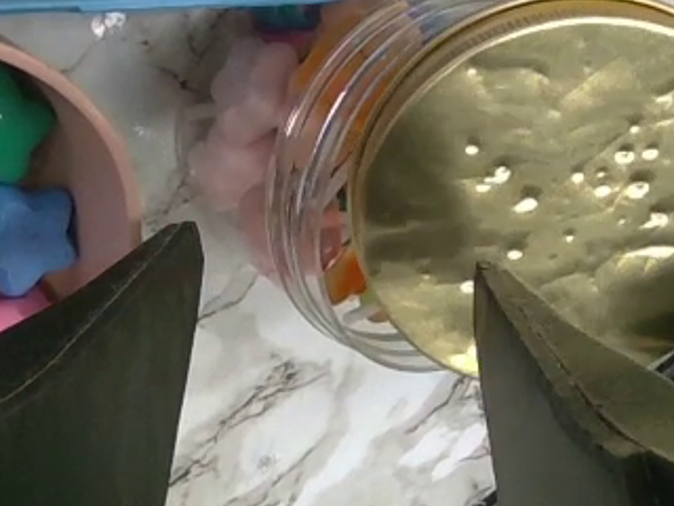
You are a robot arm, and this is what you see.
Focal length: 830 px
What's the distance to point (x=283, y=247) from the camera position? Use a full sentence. The distance between the camera and point (x=283, y=247) comes out to 16.8 cm.
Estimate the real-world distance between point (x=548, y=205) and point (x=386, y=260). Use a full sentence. The real-world distance between point (x=548, y=205) and point (x=386, y=260) is approximately 3.2 cm.
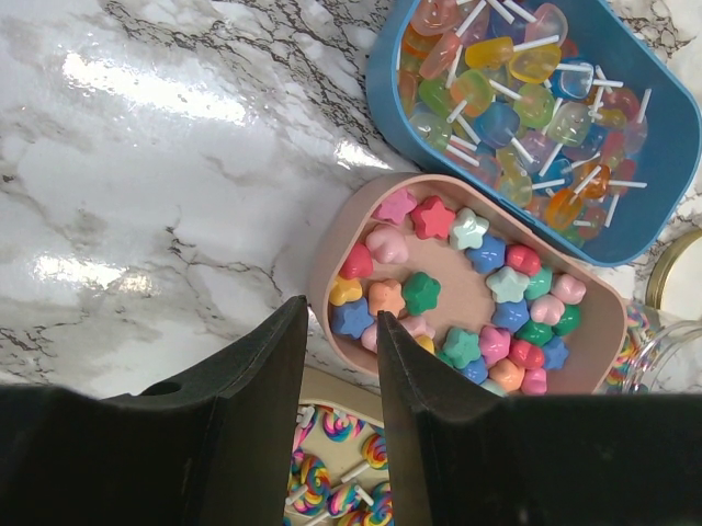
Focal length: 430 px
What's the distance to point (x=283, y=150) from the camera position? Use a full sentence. The distance between the camera and point (x=283, y=150) comes out to 21.0 cm.
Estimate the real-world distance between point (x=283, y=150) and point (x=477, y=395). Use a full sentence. The real-world distance between point (x=283, y=150) and point (x=477, y=395) is approximately 16.4 cm.
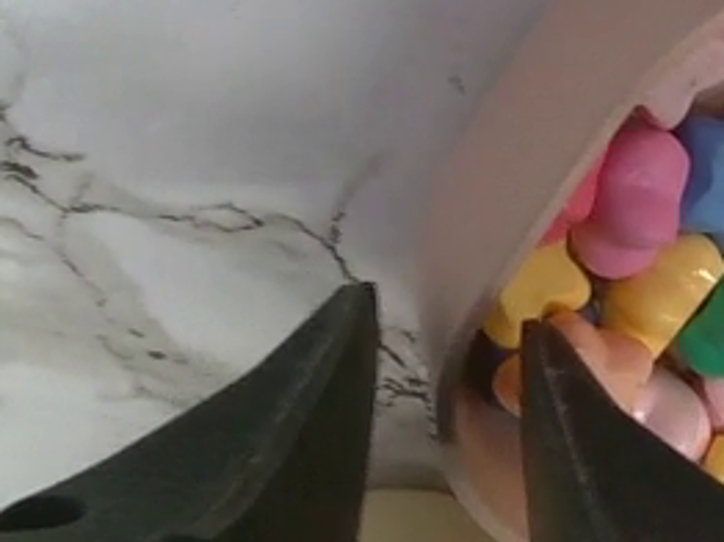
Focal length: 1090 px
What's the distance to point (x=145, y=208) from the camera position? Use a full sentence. The distance between the camera and point (x=145, y=208) comes out to 17.1 cm.
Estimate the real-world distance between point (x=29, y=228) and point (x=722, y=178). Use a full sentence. The real-world distance between point (x=29, y=228) and point (x=722, y=178) is approximately 10.5 cm.
